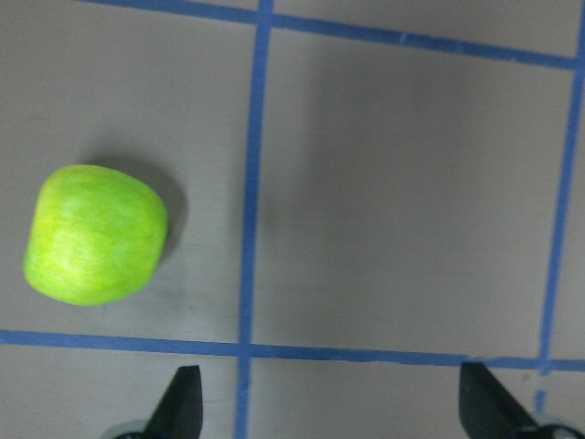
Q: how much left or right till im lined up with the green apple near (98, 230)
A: Something like 0.119m left.
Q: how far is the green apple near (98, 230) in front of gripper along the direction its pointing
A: About 0.072m, forward only.
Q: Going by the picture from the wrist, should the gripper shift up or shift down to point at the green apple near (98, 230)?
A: The answer is up.
